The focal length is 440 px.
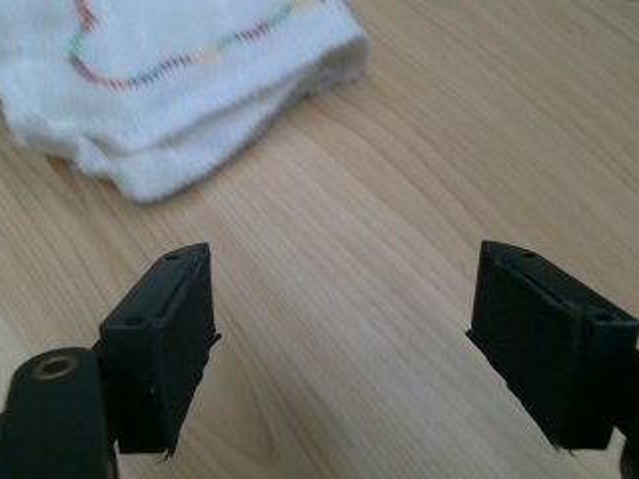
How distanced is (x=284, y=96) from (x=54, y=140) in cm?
8.8

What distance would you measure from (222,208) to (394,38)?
0.14 meters

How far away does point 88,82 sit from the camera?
0.16m

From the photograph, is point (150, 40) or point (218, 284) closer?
point (218, 284)

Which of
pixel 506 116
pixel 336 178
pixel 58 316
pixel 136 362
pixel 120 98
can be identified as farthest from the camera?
pixel 506 116

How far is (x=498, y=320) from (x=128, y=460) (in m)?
0.11

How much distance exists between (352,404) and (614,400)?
88 mm

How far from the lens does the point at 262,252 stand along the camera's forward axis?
0.16 meters

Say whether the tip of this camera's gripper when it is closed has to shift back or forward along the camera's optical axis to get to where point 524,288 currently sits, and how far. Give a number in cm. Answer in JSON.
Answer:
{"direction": "back", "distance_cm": 3.2}

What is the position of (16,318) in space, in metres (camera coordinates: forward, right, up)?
(0.132, -0.095, -0.025)

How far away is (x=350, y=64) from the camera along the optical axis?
0.20 metres

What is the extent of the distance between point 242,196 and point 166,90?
0.05m

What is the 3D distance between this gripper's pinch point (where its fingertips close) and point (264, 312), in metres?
0.05

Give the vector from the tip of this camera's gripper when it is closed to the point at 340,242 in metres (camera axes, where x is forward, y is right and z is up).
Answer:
(0.059, 0.003, 0.005)

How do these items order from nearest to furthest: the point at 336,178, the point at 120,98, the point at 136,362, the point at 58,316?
the point at 136,362, the point at 58,316, the point at 120,98, the point at 336,178

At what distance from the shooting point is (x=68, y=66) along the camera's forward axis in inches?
6.21

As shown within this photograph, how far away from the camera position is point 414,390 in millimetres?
151

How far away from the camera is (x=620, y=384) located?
0.07 metres

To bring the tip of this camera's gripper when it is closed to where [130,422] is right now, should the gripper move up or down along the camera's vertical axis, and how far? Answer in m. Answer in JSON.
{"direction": "down", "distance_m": 0.022}

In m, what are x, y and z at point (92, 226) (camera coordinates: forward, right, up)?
(0.151, -0.080, 0.005)

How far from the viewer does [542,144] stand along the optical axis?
0.738ft

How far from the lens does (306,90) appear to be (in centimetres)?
19.8

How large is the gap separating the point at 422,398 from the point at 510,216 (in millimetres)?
95

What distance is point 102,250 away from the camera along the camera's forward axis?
0.15 m

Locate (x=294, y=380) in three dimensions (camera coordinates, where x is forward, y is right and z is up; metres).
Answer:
(0.144, -0.008, -0.047)

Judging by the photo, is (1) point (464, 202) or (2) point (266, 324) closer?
(2) point (266, 324)
